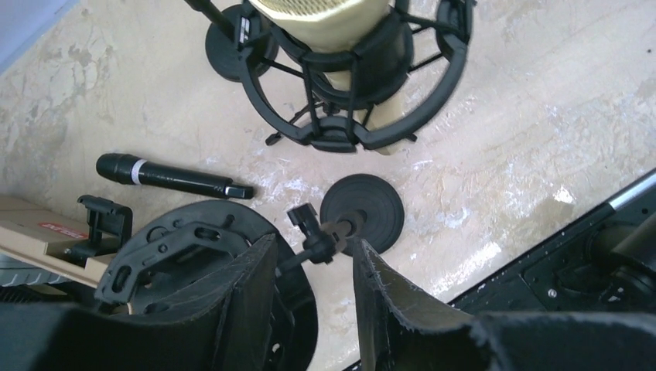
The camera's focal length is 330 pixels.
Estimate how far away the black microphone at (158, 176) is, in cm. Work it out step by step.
Physical size ≈ 23.2 cm
Edges: (96, 162), (250, 198)
Size in pixels = sqrt((250 - 96)^2 + (198 - 162)^2) = 158 px
Depth = focal length * physical size / size in pixels = 330 * 23.2 / 158 = 48.5 cm
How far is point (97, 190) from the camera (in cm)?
52.1
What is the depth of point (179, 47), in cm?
50.1
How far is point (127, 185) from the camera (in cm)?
51.1
